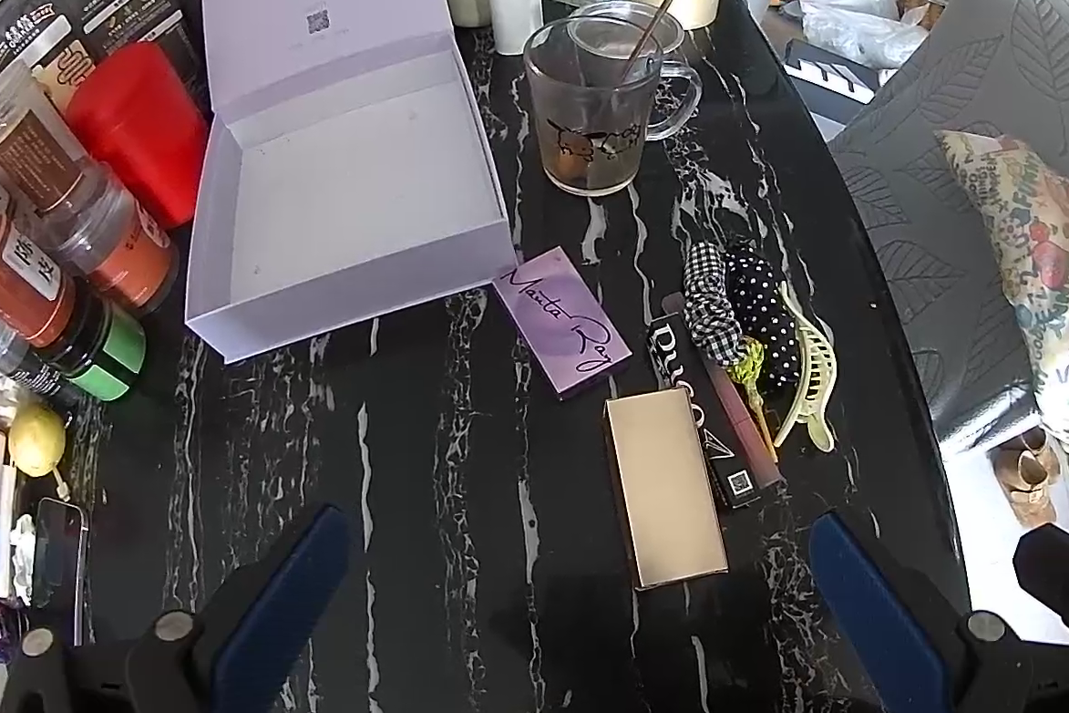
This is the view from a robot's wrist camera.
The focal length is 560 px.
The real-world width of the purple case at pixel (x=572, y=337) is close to 5.0 centimeters.
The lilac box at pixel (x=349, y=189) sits 40.5 centimeters from the camera.
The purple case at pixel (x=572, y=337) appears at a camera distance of 33.3 centimeters.
